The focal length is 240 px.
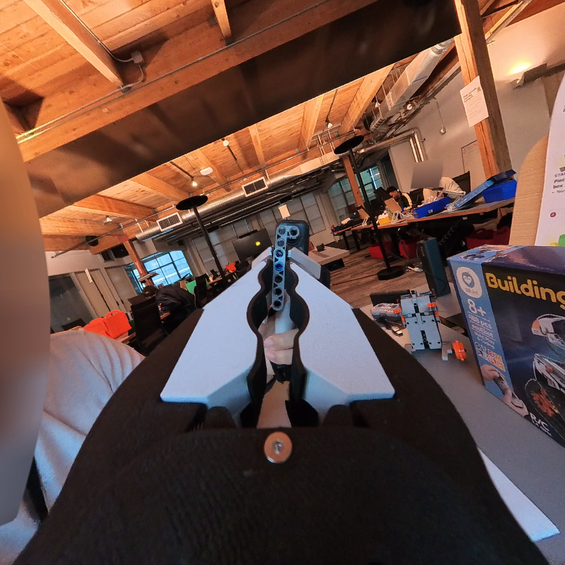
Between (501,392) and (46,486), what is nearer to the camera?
(46,486)

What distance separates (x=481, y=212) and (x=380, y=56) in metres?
2.049

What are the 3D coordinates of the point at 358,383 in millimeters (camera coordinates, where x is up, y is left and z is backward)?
(-29, -22, -67)

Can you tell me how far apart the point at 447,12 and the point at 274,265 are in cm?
402.4

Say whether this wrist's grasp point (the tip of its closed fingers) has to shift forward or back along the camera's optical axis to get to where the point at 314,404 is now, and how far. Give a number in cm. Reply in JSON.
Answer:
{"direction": "back", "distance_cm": 7.8}

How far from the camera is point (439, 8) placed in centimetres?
246.5

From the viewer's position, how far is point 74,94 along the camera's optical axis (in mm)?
2655

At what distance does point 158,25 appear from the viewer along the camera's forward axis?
236.6 centimetres

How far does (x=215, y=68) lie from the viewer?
257.5cm

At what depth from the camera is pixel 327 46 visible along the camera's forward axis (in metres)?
2.589

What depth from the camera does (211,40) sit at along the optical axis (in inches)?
99.70

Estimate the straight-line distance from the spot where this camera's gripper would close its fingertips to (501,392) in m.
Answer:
0.405

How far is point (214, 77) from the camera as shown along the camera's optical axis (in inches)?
104.65

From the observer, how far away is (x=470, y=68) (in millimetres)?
2636

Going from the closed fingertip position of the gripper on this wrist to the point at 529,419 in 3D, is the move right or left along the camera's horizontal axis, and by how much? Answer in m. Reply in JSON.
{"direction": "right", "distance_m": 0.322}

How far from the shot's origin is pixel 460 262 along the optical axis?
32.2 cm

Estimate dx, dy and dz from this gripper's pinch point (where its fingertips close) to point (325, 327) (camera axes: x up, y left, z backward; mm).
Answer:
(-29, -17, 67)

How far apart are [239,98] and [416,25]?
6.615ft

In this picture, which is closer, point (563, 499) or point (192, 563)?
point (192, 563)

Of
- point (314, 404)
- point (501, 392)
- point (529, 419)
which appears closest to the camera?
point (314, 404)

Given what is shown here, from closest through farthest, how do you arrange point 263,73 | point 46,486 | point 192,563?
point 192,563 → point 46,486 → point 263,73

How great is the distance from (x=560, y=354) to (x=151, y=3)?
3.582 meters

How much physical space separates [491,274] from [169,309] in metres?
3.604

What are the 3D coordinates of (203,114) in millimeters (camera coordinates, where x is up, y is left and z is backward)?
(2064, 974, -2910)

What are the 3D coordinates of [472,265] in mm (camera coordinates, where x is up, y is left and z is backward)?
(22, -241, -301)

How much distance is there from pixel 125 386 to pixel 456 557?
0.078 meters

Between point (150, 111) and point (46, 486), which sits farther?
point (150, 111)
